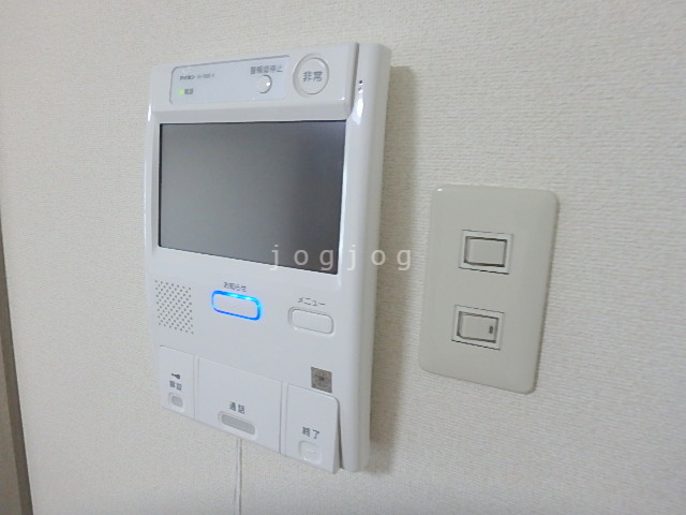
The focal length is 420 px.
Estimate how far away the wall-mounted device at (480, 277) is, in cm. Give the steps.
Edges: (498, 186), (474, 383)
True size ≈ 11.8 cm
Apparent size = √((498 − 474)² + (383 − 186)²) = 198 px
Depth = focal length × true size ÷ apparent size = 420 × 11.8 ÷ 198 = 25.0 cm
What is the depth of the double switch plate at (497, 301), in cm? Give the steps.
Edges: (498, 186), (476, 384)
True size ≈ 11.8 cm
Apparent size = √((498 − 476)² + (384 − 186)²) = 199 px
Depth = focal length × true size ÷ apparent size = 420 × 11.8 ÷ 199 = 24.9 cm
